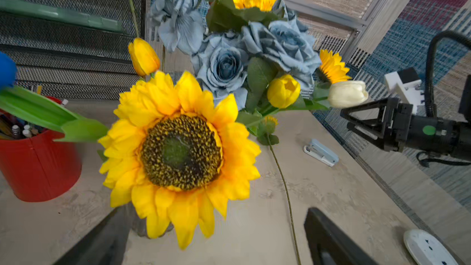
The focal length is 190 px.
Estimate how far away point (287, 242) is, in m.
0.41
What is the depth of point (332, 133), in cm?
87.1
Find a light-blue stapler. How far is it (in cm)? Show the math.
Position in the image: (321, 152)
Endpoints: (308, 144), (335, 163)
Span in the image = √((335 − 308)² + (163 − 144)²) = 33 px
Physical span ≈ 10.7 cm
Distance = focal length × physical span / span in the image = 190 × 10.7 / 33 = 61.6 cm
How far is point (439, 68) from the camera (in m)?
0.56
